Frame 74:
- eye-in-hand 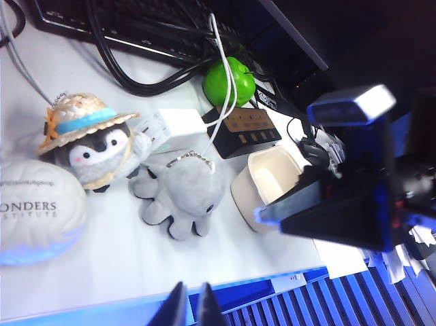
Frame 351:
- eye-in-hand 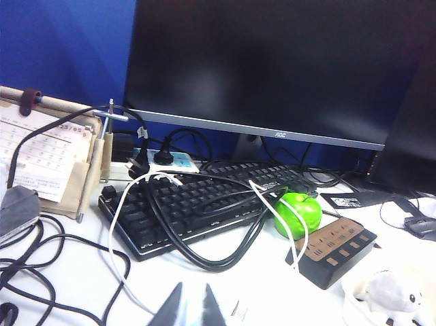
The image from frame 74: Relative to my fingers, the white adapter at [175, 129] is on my left.
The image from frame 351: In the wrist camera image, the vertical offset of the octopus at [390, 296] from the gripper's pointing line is 9.6 inches down.
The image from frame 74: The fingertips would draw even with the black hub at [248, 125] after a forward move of 15.4 inches.
